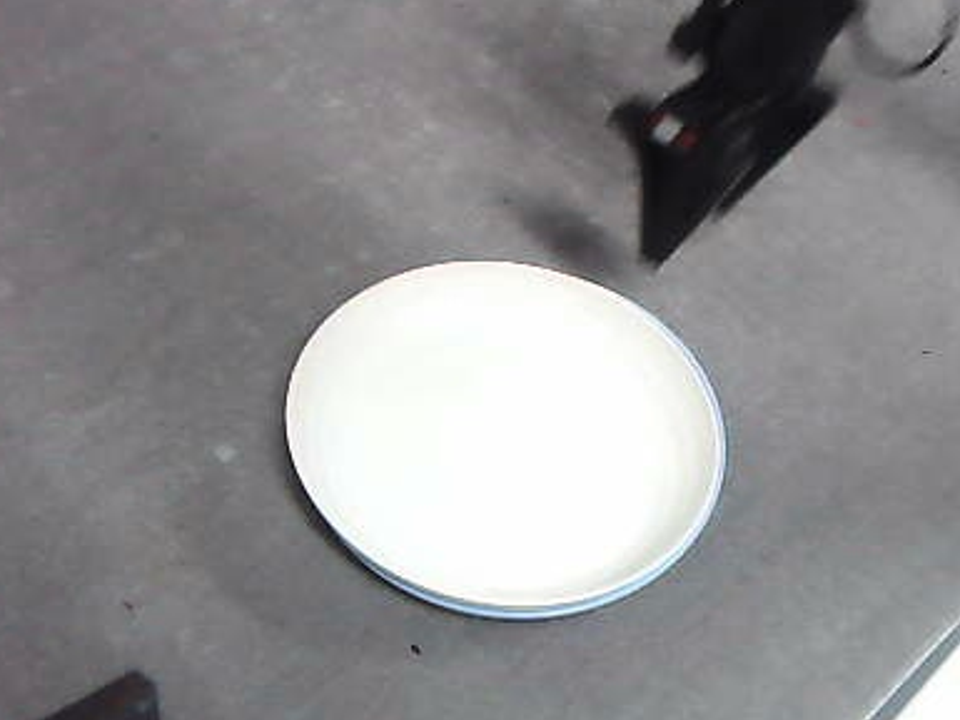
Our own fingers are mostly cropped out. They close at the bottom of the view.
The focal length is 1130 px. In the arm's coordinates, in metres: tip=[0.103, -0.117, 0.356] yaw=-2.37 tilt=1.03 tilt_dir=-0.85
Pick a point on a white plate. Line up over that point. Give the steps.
White plate: pixel (507, 434)
Spot straight below the gripper: below the image
Offset right in the image ≈ -0.013 m
Offset up in the image ≈ 0.290 m
Image right, in the arm's axes = (cos(yaw), sin(yaw)) = (cos(-2.37), sin(-2.37)) = (-0.717, -0.697)
Image up, in the arm's axes = (-sin(yaw), cos(yaw)) = (0.697, -0.717)
Move = offset right × image right + offset up × image up = -0.013 × (-0.717, -0.697) + 0.290 × (0.697, -0.717) = (0.211, -0.199) m
New position = tip + move = (0.103, -0.117) + (0.211, -0.199) = (0.314, -0.316) m
Length of the move = √(0.211² + (-0.199)²) = 0.290 m
Lined up before the move (within 0.02 m)? 0.290 ≥ 0.02, so no
